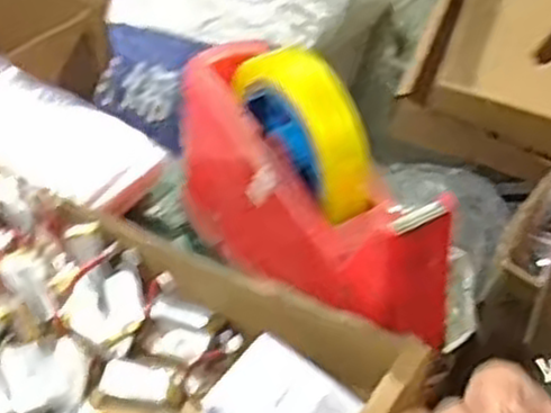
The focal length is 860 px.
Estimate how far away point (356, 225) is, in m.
0.436
